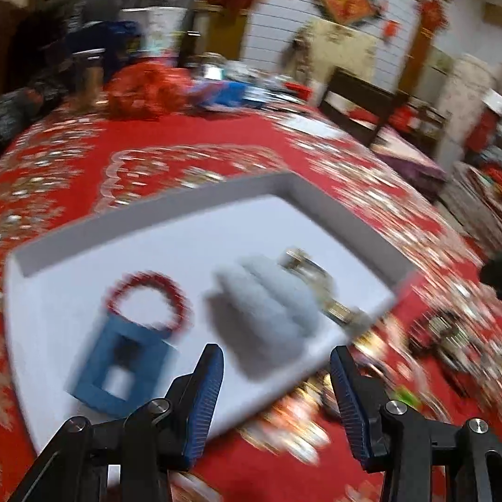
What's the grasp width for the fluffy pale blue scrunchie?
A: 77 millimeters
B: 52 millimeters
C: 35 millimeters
B
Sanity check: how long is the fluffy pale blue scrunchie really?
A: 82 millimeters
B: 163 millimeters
A
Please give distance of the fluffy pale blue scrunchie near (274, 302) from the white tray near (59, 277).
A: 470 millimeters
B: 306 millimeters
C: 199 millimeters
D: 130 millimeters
C
